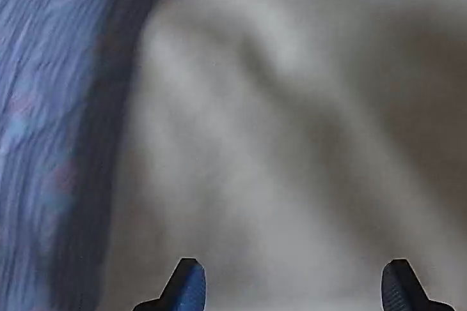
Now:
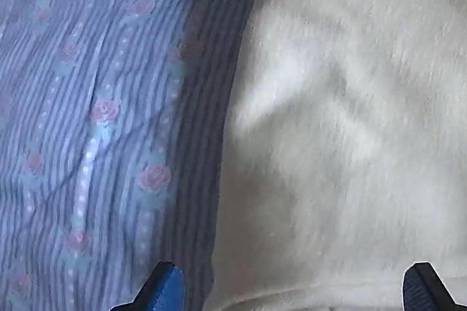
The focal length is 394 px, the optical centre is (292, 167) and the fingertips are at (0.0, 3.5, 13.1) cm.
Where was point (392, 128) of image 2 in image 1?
[296, 147]
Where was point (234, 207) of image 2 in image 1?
[130, 216]
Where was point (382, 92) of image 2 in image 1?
[290, 107]
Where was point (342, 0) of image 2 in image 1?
[257, 4]
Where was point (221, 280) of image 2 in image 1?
[112, 290]
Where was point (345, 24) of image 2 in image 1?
[259, 30]
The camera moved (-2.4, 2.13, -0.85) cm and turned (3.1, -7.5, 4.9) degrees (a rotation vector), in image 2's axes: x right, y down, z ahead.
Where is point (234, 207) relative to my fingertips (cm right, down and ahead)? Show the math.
In image 1: (130, 216)
Lens distortion: too large to triangulate
Estimated depth: about 17.9 cm
Right of the camera = (x - centre x) * depth / focal length = (234 - 292) * 17.9 / 394 = -2.6 cm
Down from the camera = (y - centre y) * depth / focal length = (207 - 167) * 17.9 / 394 = 1.8 cm
Offset = (right, down, depth) - fingertips = (-2.6, 1.8, 17.9) - (0.0, 3.5, 13.1) = (-2.6, -1.7, 4.8) cm
Between the fingers? no
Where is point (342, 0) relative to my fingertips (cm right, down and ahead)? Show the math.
In image 1: (257, 4)
Lens distortion: too large to triangulate
Estimated depth: about 19.0 cm
Right of the camera: about 2.6 cm
Down from the camera: about -8.7 cm
Offset = (right, down, depth) - fingertips = (2.6, -8.7, 19.0) - (0.0, 3.5, 13.1) = (2.6, -12.2, 5.9) cm
Between the fingers? no
